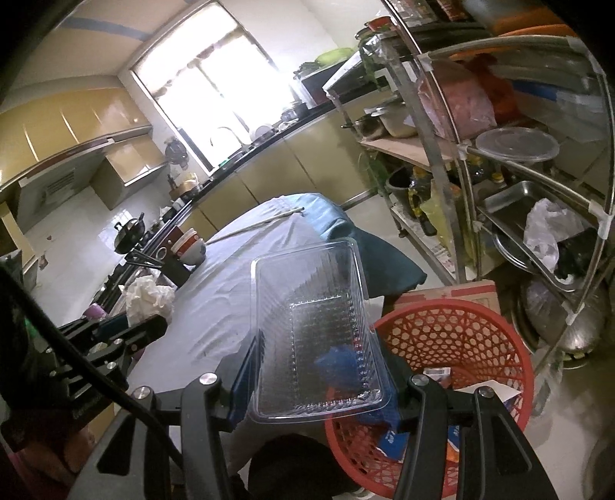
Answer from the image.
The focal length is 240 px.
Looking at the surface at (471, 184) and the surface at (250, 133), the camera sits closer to the surface at (471, 184).
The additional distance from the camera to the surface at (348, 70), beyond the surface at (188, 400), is 399 millimetres.
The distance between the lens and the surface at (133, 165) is 1409 millimetres.
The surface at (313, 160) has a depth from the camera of 1527 millimetres.
